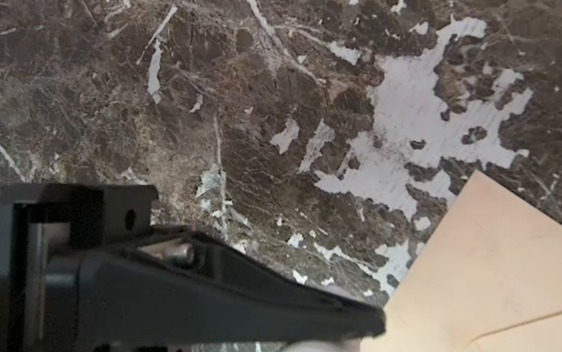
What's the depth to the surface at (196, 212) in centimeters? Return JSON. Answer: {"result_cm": 35.5}
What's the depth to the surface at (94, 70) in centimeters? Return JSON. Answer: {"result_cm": 41.2}
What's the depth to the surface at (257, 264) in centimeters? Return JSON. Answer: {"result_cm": 16.4}
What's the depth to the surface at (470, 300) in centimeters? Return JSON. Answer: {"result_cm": 27.1}
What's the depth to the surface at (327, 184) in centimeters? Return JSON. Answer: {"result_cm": 31.5}
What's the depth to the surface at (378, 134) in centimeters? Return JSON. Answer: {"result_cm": 30.3}
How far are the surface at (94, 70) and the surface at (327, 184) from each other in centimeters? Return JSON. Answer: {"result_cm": 23.5}
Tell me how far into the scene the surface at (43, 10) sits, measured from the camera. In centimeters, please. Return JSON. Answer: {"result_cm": 44.8}
